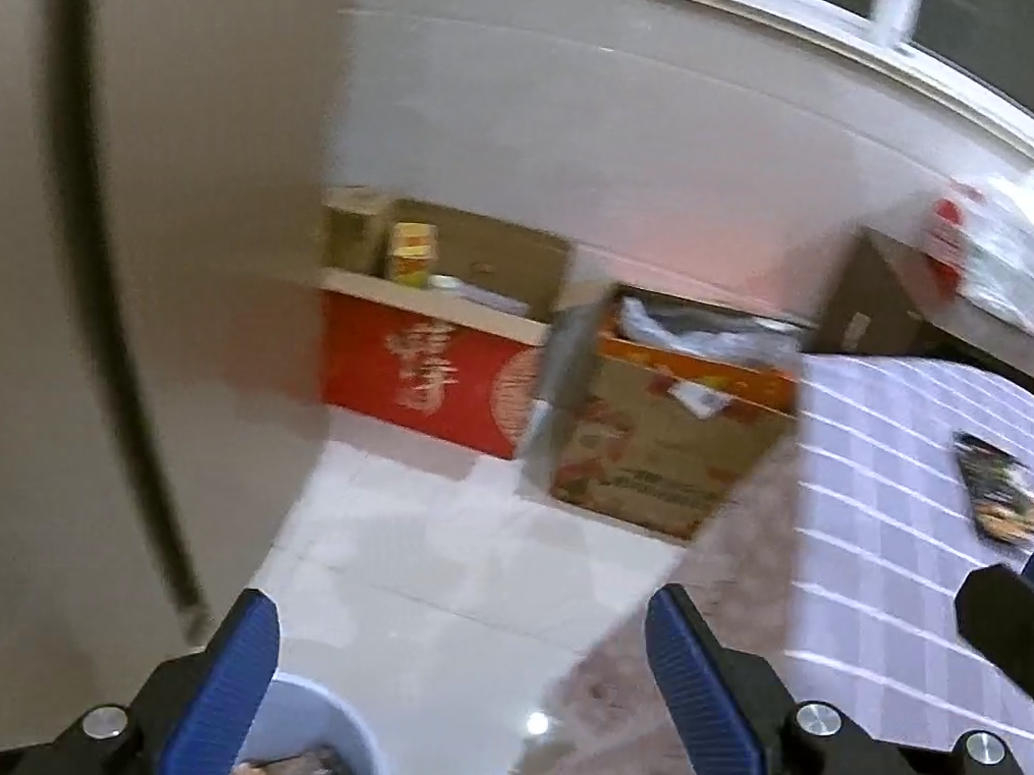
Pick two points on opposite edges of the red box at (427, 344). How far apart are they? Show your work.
True size ~ 44.6 cm
Edges: (405, 426), (463, 212)
Apparent size = sqrt((463 - 405)**2 + (426 - 212)**2) = 222 px
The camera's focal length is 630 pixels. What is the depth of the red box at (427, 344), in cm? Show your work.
Distance from the camera = focal length * true size / apparent size = 630 * 44.6 / 222 = 126.6 cm
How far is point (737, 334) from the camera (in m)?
0.976
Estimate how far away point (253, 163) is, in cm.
64.1
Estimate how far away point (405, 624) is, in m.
0.966
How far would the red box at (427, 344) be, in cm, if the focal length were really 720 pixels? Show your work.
Distance from the camera = focal length * true size / apparent size = 720 * 44.6 / 222 = 144.6 cm
